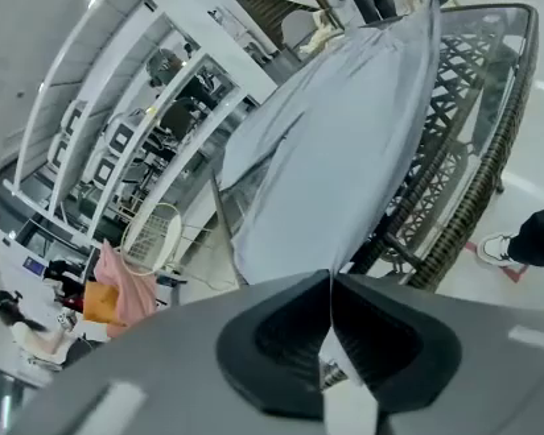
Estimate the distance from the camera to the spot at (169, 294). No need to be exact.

~2.4 m

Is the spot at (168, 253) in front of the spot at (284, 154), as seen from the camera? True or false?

false

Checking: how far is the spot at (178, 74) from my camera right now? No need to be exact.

~1.2 m

